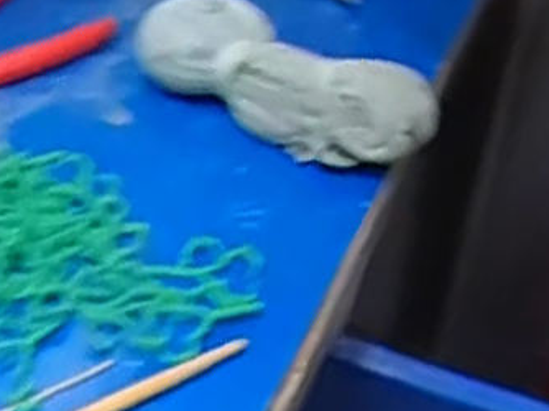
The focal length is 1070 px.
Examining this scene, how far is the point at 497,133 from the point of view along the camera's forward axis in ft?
3.11

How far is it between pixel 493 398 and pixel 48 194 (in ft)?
0.67

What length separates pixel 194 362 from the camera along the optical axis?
0.38 meters

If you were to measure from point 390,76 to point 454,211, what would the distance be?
609 millimetres

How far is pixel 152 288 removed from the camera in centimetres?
39.9

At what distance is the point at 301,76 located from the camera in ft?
1.48

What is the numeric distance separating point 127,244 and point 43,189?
0.05 m

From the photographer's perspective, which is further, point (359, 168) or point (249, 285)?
point (359, 168)

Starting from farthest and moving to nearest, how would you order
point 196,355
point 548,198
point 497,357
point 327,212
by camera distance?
point 497,357
point 548,198
point 327,212
point 196,355

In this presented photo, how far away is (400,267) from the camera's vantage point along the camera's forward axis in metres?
1.11

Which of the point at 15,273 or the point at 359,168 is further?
the point at 359,168

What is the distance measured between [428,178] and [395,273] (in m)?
0.14

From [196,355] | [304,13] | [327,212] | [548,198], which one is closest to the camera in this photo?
[196,355]

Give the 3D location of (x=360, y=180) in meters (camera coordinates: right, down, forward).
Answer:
(0.036, -0.011, 0.449)

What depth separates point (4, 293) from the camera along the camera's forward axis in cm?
39.0

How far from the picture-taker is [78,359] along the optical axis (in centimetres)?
37.9

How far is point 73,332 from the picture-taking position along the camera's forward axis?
38.3cm

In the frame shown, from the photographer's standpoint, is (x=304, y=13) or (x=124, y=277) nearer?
(x=124, y=277)

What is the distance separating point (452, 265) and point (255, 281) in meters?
0.72

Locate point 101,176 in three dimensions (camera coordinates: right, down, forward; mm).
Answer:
(-71, -12, 438)

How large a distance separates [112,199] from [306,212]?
0.08m

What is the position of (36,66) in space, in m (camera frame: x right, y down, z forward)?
(-0.112, -0.065, 0.499)

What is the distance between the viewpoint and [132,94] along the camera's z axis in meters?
0.49
